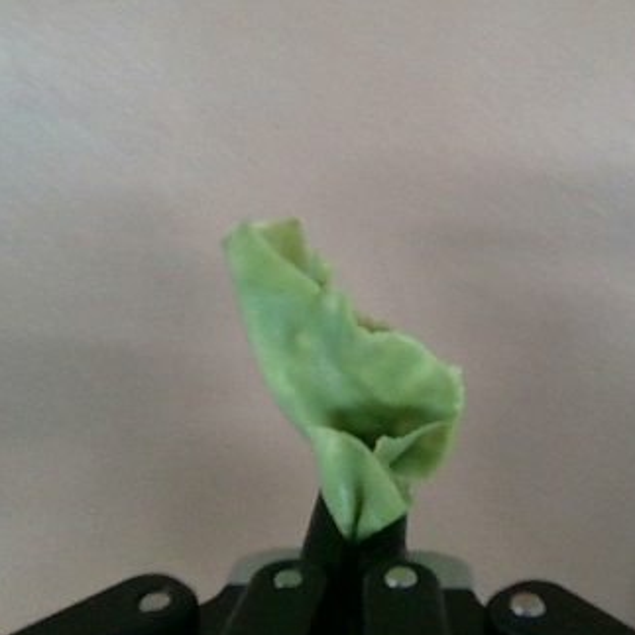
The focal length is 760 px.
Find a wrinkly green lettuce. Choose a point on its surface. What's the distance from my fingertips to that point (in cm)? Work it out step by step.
Where the fingertips would meet: pixel (363, 544), depth ≈ 16.4 cm
Wrinkly green lettuce: pixel (362, 390), depth ≈ 13.7 cm
Ahead = object depth - fingertip depth = 13.7 - 16.4 = -2.7 cm
Right of the fingertips ≈ 0.2 cm
Down from the fingertips ≈ -3.8 cm
Distance = √(ahead² + right² + down²) = √((-2.7)² + 0.2² + (-3.8)²) = 4.7 cm
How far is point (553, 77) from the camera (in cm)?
25.5
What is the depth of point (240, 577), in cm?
12.4
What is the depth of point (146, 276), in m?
0.251
